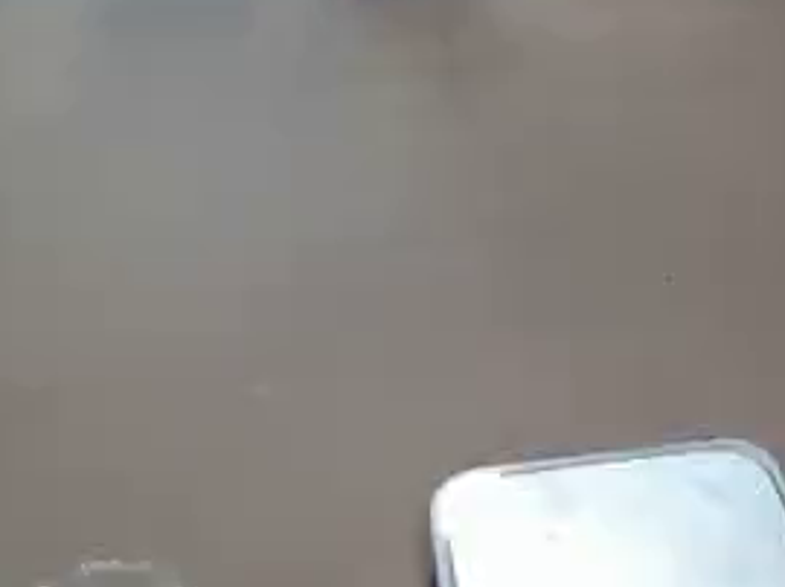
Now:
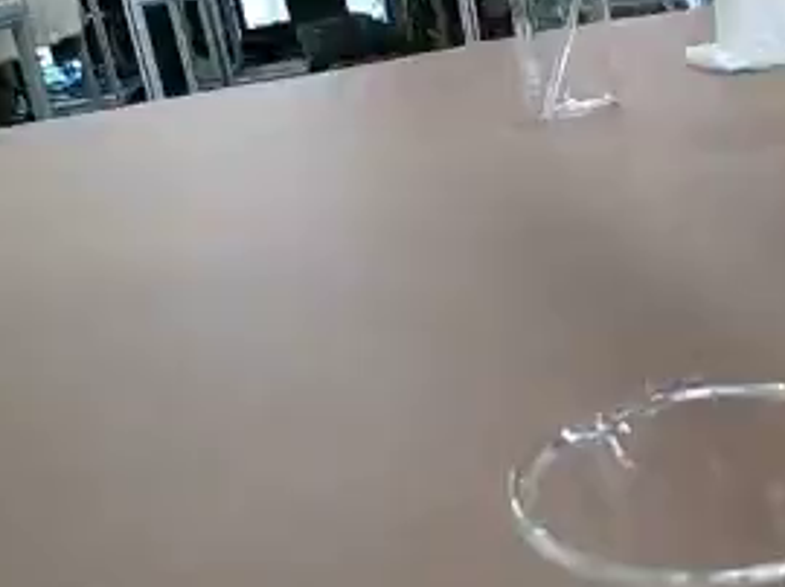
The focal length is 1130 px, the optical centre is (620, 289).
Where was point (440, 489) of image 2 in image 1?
[93, 448]
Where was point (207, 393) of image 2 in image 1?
out of view
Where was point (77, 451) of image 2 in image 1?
out of view
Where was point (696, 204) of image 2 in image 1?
[400, 163]
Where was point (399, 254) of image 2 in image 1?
[160, 165]
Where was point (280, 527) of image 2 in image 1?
out of view
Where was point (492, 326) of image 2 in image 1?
[189, 283]
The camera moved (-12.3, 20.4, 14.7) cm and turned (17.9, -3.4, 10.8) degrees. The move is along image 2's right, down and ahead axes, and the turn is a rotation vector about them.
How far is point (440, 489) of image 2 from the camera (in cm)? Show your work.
Match in image 1: (93, 448)
Lens distortion: small
Corrected for the turn = (93, 448) rotated by (-17.9, 3.4, -10.8) degrees = (195, 930)
Disparity in y = 930 - 489 = 441 px
Pixels from centre = 930 - 289 = 641 px
Depth = (focal length · move down - pixels from centre · move ahead) / disparity = (1130 · 20.4 - 641 · 14.7) / 441 = (23052 - 9422.7) / 441 = 13629.3 / 441 = 30.9 cm
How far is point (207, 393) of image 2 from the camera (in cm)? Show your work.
Match in image 1: out of view, so can't triangulate
Depth by eye ≈ 39.6 cm
